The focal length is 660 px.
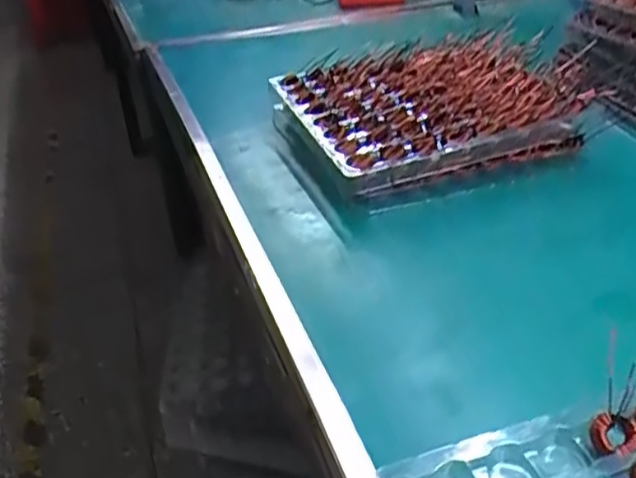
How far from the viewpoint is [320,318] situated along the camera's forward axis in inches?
27.69

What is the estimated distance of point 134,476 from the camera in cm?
125.2

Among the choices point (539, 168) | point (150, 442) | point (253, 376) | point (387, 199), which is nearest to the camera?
point (387, 199)

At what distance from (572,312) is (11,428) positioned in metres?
1.12

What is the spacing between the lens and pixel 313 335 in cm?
72.4

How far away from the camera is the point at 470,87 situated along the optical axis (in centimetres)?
74.5

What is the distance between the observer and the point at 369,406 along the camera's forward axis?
793mm

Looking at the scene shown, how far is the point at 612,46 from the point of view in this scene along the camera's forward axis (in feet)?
2.75

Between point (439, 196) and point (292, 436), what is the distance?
429mm

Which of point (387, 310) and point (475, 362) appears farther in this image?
point (475, 362)

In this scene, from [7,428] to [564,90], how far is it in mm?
1229

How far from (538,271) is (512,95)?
20.9 centimetres

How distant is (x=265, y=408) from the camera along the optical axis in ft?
2.91

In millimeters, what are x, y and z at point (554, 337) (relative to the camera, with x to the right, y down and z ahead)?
(289, 120, 808)

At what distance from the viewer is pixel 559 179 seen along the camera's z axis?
29.02 inches

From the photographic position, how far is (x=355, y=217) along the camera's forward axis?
0.66m

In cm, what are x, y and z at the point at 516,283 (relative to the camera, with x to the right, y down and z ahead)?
(23.4, 5.3, 77.8)

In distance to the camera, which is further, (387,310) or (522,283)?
(522,283)

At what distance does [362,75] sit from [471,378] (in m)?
0.40

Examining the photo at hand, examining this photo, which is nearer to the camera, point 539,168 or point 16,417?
point 539,168

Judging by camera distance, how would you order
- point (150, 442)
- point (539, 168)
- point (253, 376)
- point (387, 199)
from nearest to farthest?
point (387, 199) → point (539, 168) → point (253, 376) → point (150, 442)

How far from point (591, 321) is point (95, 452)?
0.98 metres

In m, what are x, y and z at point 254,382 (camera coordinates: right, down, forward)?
(-0.082, 0.187, 0.859)
